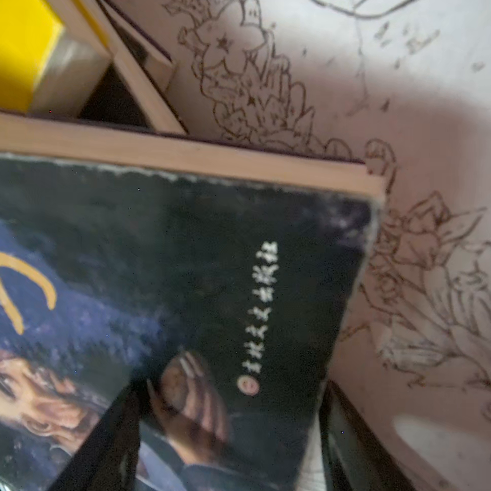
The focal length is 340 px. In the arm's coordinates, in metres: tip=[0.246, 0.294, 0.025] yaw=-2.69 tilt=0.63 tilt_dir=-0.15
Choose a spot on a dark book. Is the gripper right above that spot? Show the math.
Dark book: pixel (118, 255)
Spot straight below the gripper: (223, 404)
Error right in the picture: about -0.009 m
Error up in the picture: about 0.044 m
Picture right, in the arm's axes = (cos(yaw), sin(yaw)) = (cos(-2.69), sin(-2.69)) = (-0.900, -0.436)
Picture up, in the arm's axes = (-sin(yaw), cos(yaw)) = (0.436, -0.900)
Move = error right * picture right + error up * picture up = -0.009 * (-0.900, -0.436) + 0.044 * (0.436, -0.900) = (0.027, -0.036) m
Target = tip + move = (0.246, 0.294) + (0.027, -0.036) = (0.273, 0.258) m
Distance to move = sqrt(0.027^2 + (-0.036)^2) = 0.045 m
Lined up (within 0.02 m)? 0.045 >= 0.02, so no
